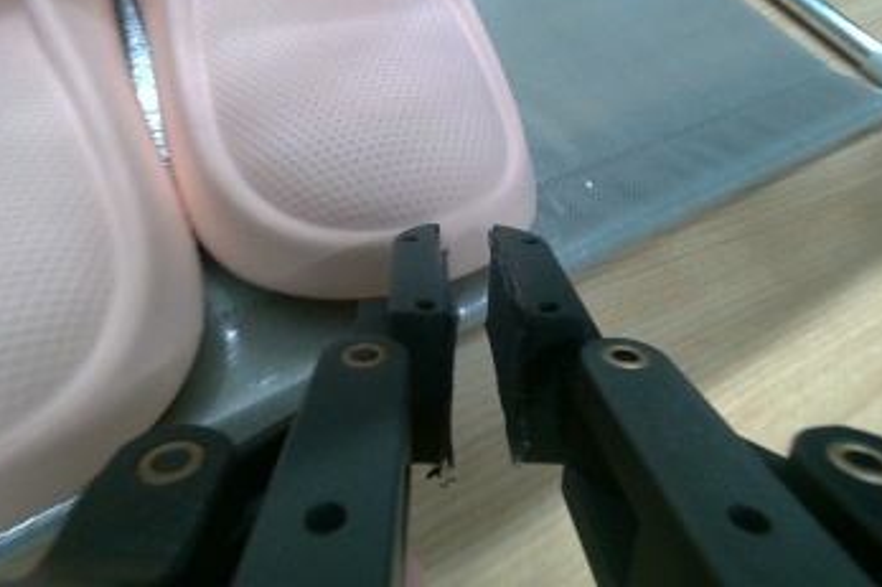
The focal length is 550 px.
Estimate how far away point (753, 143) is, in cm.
18.4
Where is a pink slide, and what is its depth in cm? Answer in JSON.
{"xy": [336, 107], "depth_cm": 12.8}
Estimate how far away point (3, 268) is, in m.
0.093
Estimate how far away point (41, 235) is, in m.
0.097
